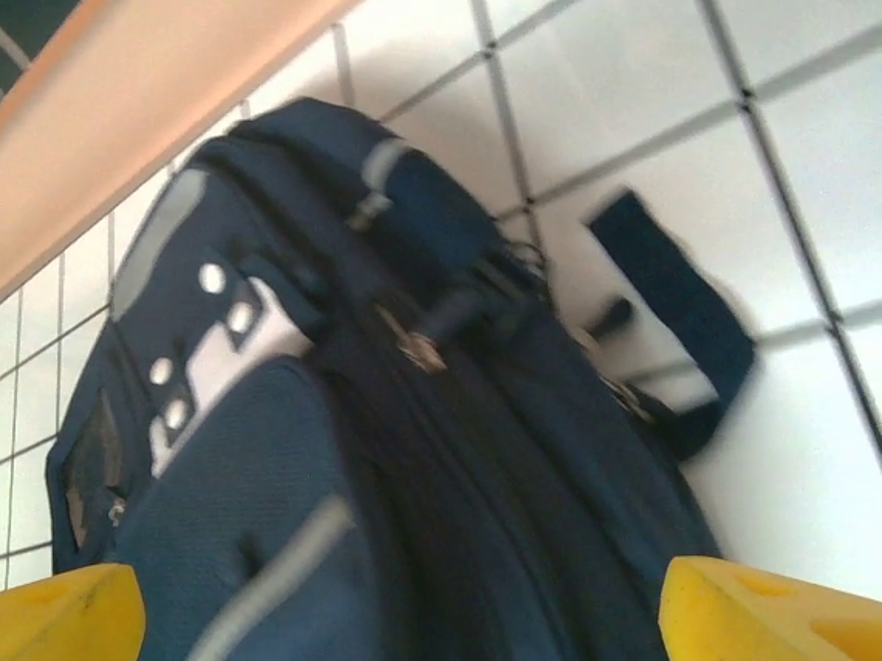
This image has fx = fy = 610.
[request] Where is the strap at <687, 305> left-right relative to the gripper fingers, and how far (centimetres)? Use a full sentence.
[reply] For the fingers to line up with the strap at <687, 305>, the hand should shift 11.9 cm to the right.
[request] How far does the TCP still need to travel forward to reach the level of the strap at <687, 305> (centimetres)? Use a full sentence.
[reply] In the gripper's forward direction, the gap from the tips to the strap at <687, 305> measures 16.4 cm.
